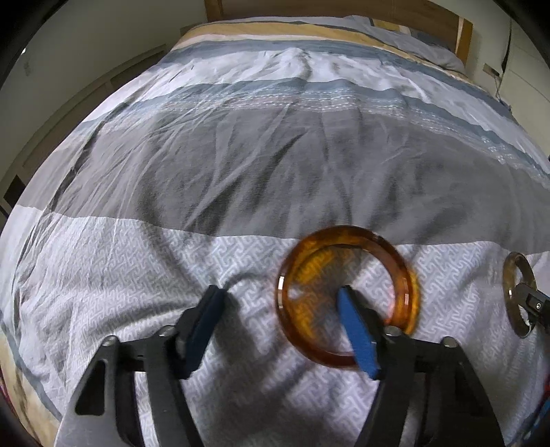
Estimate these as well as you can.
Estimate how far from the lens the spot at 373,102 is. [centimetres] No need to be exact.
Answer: ~20 cm
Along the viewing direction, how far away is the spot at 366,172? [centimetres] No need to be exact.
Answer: ~14 cm
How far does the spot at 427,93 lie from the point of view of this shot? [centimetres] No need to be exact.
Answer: ~26 cm
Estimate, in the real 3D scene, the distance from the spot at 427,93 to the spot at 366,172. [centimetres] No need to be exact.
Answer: ~34 cm
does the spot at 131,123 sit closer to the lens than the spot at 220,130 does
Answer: nope
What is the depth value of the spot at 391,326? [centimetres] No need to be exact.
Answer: ~7 cm
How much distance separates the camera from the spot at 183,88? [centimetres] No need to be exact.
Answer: ~27 cm
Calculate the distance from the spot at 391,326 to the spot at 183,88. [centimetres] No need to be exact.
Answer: ~40 cm
